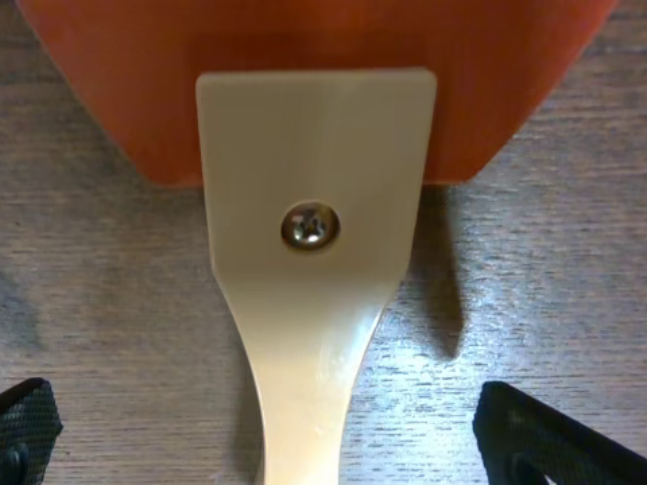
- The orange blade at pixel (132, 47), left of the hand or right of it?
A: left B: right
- A
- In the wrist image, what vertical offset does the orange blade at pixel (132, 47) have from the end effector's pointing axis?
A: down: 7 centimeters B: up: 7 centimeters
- B
